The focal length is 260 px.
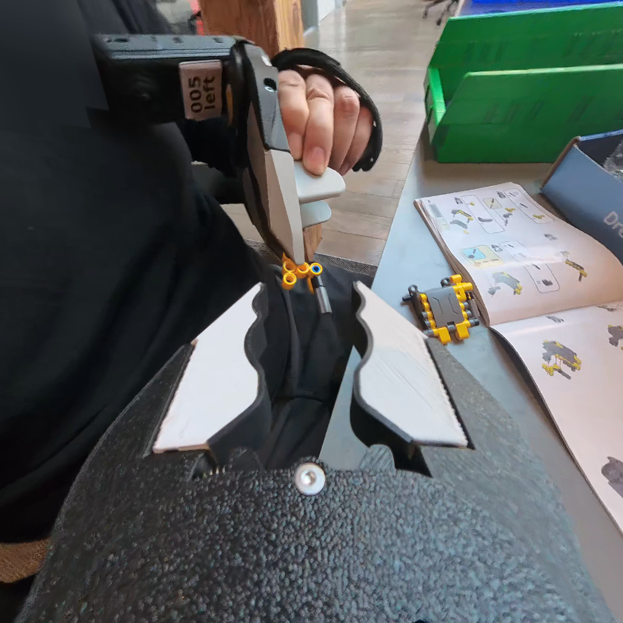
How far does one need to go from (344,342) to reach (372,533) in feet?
1.051

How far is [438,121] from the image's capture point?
333mm

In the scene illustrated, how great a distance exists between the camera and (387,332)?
98 millimetres

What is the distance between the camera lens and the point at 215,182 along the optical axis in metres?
0.387

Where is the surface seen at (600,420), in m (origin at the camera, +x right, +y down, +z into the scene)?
(0.207, 0.078, 0.187)

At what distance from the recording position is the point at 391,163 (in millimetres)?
1567

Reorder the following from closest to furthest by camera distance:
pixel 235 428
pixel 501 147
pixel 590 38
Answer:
pixel 235 428 → pixel 501 147 → pixel 590 38

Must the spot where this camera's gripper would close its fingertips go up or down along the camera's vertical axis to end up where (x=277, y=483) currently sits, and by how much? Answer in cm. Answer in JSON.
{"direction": "down", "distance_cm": 4.7}

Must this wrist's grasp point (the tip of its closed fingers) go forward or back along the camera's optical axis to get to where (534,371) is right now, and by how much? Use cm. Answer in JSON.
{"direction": "forward", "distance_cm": 5.0}

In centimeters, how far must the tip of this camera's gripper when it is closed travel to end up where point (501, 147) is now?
37.0

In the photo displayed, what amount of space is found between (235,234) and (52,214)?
0.515 ft

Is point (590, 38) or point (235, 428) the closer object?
point (235, 428)

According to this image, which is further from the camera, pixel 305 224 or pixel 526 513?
pixel 305 224

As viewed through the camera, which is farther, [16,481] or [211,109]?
[211,109]

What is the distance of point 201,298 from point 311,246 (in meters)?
1.005

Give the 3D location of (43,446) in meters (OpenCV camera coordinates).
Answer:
(-0.156, 0.079, 0.153)

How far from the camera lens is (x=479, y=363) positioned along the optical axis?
22.2 cm

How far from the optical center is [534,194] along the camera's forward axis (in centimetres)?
32.1

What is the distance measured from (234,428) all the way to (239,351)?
28 mm

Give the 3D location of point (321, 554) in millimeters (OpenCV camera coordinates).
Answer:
(2, 39, 42)

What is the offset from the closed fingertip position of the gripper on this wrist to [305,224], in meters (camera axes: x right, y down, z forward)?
(-0.004, -0.050, 0.039)

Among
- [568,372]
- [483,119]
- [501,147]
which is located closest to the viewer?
[568,372]

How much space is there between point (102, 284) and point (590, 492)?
0.341m

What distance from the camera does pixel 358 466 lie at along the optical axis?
7.51 inches

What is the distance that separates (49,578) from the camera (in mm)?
43

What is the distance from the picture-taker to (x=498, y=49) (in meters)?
0.396
